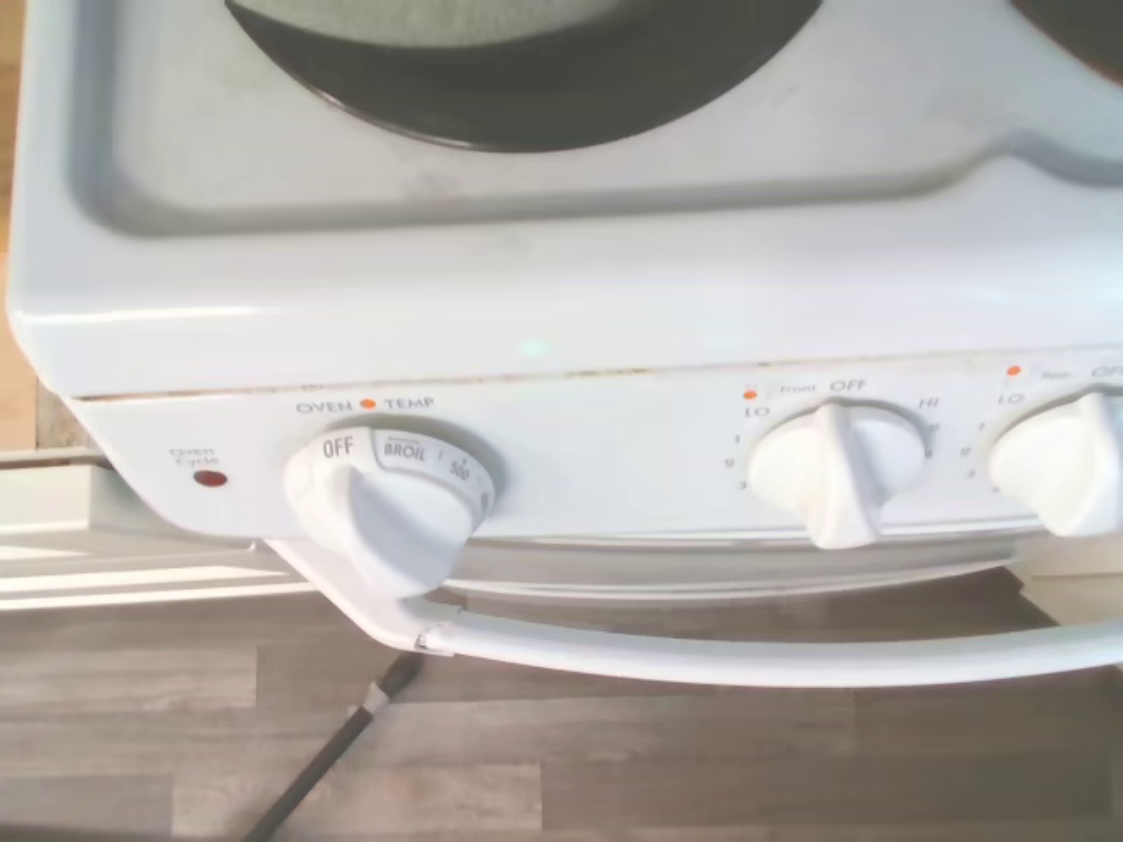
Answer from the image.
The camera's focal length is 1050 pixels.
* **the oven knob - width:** 56 mm
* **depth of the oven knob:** 291 mm
